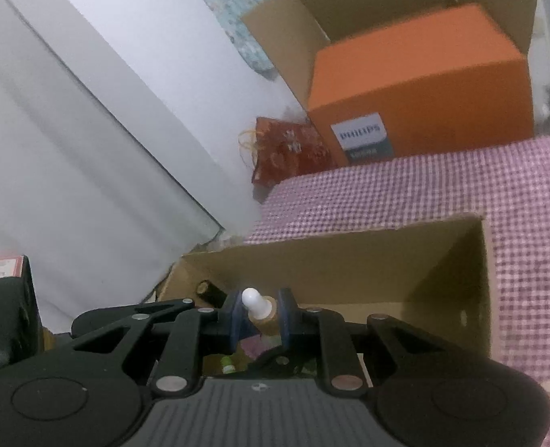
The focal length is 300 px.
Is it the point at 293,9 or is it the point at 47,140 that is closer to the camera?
the point at 293,9

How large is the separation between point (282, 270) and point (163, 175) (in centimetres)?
107.4

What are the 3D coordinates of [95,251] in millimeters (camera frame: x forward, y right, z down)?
(1022, -699, 110)

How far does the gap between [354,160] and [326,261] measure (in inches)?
15.49

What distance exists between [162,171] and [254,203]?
42.2 centimetres

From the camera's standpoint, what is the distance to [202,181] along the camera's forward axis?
1159mm

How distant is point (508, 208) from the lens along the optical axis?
249 mm

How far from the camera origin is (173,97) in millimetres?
905

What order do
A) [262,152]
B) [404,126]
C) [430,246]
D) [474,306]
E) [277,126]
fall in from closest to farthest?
1. [430,246]
2. [474,306]
3. [404,126]
4. [262,152]
5. [277,126]

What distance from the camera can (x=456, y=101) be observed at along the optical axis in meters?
0.405

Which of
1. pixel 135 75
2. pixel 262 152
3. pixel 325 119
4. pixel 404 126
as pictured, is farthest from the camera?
pixel 262 152

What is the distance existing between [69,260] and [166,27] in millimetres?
945

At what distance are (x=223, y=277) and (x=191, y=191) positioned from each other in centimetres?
97.7

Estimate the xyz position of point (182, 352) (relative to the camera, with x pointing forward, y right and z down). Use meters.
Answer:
(0.066, -0.022, 0.032)

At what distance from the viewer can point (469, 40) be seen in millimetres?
368

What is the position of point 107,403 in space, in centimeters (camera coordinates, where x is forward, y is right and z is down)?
(4.3, -3.2, 3.5)

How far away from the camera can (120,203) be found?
1.093 meters

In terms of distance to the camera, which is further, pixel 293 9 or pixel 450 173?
pixel 293 9

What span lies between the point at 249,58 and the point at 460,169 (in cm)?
116.9

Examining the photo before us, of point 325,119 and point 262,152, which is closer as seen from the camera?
point 325,119

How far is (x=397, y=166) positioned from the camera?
1.270 ft

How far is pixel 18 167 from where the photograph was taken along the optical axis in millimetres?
762

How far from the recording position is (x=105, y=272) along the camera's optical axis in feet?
3.469
